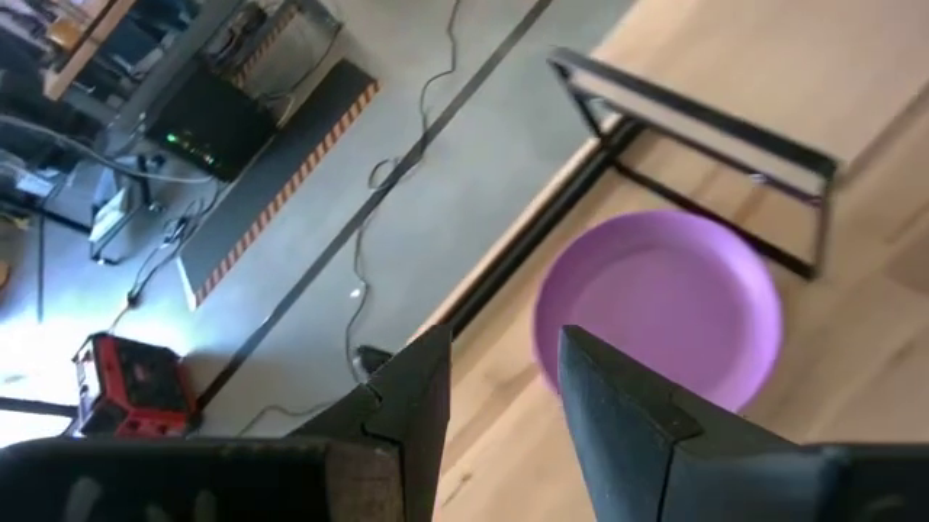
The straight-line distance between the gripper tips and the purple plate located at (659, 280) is 348 mm.
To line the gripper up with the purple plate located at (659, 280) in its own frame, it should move 160 mm right and 101 mm down.
